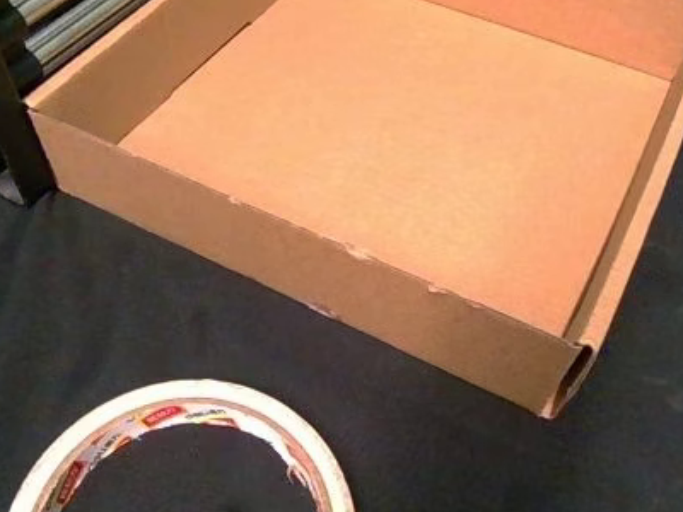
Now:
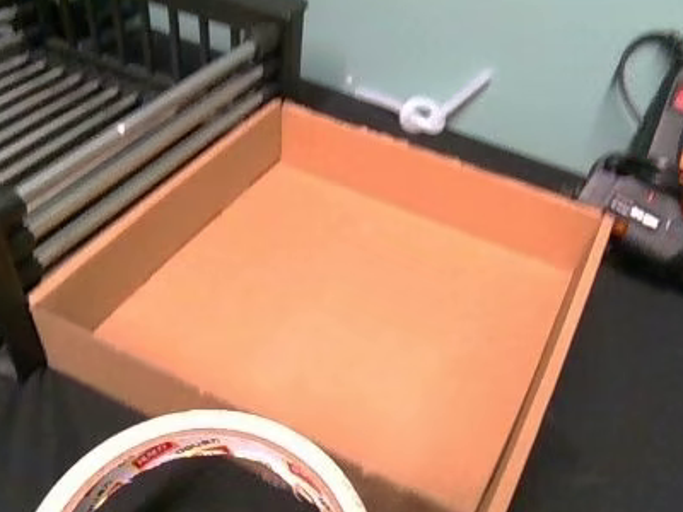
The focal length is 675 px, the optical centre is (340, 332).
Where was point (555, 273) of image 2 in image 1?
[651, 81]
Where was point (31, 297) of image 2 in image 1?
[29, 102]
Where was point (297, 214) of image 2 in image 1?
[340, 22]
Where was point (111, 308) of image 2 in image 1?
[128, 125]
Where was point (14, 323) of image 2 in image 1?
[14, 137]
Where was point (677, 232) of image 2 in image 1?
out of view
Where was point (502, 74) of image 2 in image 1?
out of view
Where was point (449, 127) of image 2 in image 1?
out of view
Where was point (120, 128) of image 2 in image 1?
out of view
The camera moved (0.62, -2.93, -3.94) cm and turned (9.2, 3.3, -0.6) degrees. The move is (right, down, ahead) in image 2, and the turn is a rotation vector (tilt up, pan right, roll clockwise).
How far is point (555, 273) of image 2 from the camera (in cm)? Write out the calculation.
In image 1: (651, 81)
Lens distortion: small
With the camera's turn undone = (651, 81) rotated by (-9.2, -3.3, 0.6) degrees = (595, 206)
Disparity in y = 206 - 273 = -67 px
Pixels from centre = 206 - 332 = -126 px
Depth = (focal length * move down - pixels from centre * move ahead) / disparity = (675 * (-2.93) - (-126) * (-3.94)) / (-67) = (-1977.75 - 496.44) / (-67) = -2474.19 / (-67) = 36.9 cm
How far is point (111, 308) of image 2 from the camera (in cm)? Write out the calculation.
In image 1: (128, 125)
Lens distortion: small
With the camera's turn undone = (128, 125) rotated by (-9.2, -3.3, 0.6) degrees = (94, 234)
Disparity in y = 234 - 308 = -74 px
Pixels from centre = 234 - 332 = -98 px
Depth = (focal length * move down - pixels from centre * move ahead) / disparity = (675 * (-2.93) - (-98) * (-3.94)) / (-74) = (-1977.75 - 386.12) / (-74) = -2363.87 / (-74) = 31.9 cm
